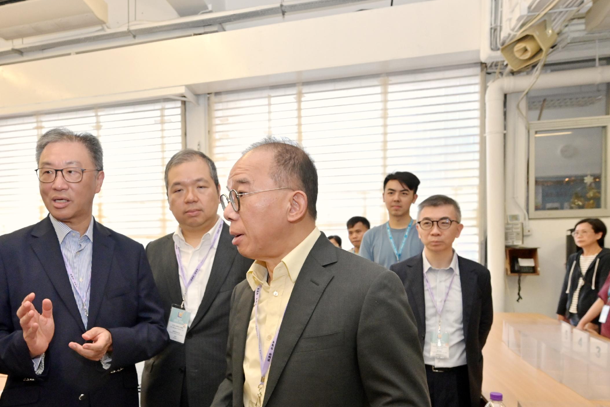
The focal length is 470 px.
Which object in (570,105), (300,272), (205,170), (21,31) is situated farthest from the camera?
(570,105)

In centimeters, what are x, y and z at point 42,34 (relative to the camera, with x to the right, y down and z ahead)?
(-286, -181, 493)

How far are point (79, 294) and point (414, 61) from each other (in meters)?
4.18

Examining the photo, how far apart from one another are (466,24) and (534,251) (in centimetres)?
236

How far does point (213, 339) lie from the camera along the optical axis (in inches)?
75.6

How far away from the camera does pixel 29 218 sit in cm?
557

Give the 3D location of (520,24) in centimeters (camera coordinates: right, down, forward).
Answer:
(166, -139, 443)

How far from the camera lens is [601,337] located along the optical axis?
3.50 m

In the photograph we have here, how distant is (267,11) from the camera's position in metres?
5.39

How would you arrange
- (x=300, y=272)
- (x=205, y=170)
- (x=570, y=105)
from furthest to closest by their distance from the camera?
(x=570, y=105), (x=205, y=170), (x=300, y=272)

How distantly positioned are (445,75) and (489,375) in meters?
3.10

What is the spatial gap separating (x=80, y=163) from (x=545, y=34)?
4.00m

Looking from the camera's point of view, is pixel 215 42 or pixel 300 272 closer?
pixel 300 272

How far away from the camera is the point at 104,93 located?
5.23 metres

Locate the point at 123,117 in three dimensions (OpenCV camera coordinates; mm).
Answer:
(-2202, -1013, 5485)

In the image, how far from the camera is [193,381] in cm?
189

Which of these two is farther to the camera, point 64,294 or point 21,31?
point 21,31

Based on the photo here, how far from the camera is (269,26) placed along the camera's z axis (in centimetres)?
504

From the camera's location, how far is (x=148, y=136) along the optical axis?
17.8ft

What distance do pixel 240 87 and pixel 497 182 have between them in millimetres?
2825

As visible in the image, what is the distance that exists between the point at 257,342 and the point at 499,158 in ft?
13.9

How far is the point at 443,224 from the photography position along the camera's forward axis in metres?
2.82

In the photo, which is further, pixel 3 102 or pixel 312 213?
pixel 3 102
